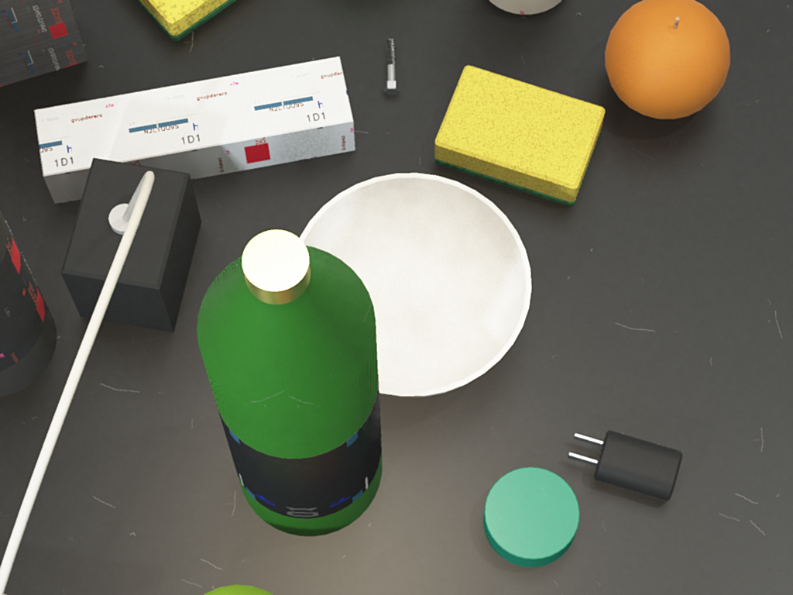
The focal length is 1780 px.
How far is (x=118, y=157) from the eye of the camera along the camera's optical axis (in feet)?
3.690

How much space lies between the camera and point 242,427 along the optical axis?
2.970ft

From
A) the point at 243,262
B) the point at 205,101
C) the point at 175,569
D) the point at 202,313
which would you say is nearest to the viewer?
the point at 243,262

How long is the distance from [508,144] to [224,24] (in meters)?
0.219

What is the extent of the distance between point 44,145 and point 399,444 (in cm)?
29.5

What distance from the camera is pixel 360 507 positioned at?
106.2 cm

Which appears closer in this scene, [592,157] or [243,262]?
[243,262]

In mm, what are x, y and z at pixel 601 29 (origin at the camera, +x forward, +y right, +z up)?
(1207, 139, 182)

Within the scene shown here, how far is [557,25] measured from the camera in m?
1.209

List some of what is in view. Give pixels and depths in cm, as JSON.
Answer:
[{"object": "plug", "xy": [634, 464], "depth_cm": 106.5}, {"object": "box", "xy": [200, 125], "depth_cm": 113.3}]

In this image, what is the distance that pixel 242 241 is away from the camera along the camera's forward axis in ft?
3.765

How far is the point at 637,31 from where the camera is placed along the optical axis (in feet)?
3.698

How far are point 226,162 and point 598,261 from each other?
0.248 m

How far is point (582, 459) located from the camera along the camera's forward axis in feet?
3.532

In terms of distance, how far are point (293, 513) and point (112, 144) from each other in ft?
0.892

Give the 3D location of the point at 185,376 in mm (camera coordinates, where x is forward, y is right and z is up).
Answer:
(1112, -132, -49)

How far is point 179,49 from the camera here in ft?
3.946
